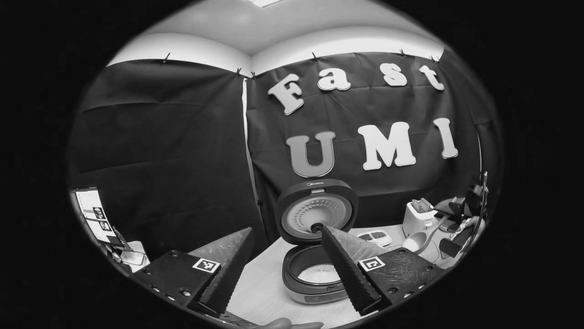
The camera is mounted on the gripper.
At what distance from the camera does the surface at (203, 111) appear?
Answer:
About 75.7 cm.
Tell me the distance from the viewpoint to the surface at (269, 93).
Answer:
The surface at (269, 93) sits about 102.3 cm away.
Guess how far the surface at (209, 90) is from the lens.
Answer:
It's about 78.2 cm away.
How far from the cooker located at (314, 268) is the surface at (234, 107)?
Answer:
I'd say 117.0 cm.
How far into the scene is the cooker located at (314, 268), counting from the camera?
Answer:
Roughly 36.0 cm from the viewpoint.
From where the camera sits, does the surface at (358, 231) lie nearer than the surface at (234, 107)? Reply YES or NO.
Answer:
YES.
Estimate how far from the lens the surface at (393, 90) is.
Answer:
Close to 65.0 cm.
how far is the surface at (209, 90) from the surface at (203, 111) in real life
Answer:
~20.5 cm
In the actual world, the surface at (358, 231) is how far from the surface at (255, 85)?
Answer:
Approximately 139.5 cm.
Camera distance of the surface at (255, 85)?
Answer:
Roughly 106.2 cm.
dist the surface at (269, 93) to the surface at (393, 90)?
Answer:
Close to 91.9 cm.
